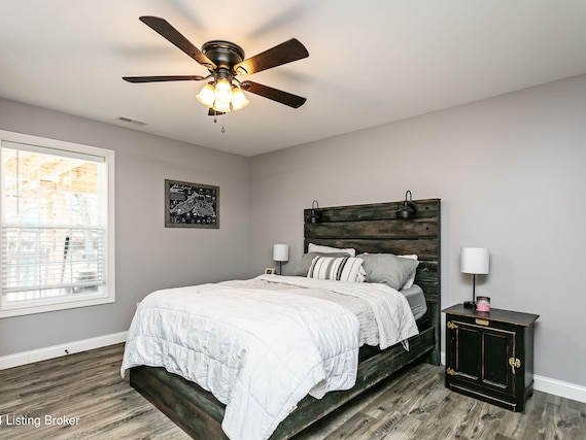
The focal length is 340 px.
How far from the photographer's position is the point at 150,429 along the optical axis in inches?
91.0

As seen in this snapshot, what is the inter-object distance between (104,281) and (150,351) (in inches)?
76.0

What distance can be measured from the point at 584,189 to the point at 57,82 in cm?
455

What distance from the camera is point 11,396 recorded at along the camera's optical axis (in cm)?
279

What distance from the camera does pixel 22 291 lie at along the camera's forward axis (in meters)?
3.50

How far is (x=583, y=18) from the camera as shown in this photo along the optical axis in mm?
2089

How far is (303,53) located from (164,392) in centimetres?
246

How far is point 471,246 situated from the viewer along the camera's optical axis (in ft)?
11.1

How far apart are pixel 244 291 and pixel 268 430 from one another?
129 centimetres

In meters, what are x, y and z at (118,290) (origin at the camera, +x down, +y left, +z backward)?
(0.84, 2.10, -4.17)

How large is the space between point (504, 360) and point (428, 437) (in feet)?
3.03

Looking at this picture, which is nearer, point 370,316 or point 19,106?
point 370,316

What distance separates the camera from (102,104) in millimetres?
3513

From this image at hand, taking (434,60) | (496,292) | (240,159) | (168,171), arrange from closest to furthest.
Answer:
1. (434,60)
2. (496,292)
3. (168,171)
4. (240,159)

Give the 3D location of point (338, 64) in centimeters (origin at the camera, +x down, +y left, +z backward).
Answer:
(-121, -35, -267)

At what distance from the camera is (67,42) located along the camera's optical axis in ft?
7.90

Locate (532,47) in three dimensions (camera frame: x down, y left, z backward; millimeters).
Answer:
(-1215, -1696, -2428)

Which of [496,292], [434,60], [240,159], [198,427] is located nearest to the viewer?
[198,427]

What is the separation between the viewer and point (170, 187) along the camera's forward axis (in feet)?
15.3

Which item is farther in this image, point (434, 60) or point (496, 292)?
point (496, 292)

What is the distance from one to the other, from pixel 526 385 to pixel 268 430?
2.17 meters

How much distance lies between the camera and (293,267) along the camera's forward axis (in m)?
5.05

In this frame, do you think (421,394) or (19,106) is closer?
(421,394)
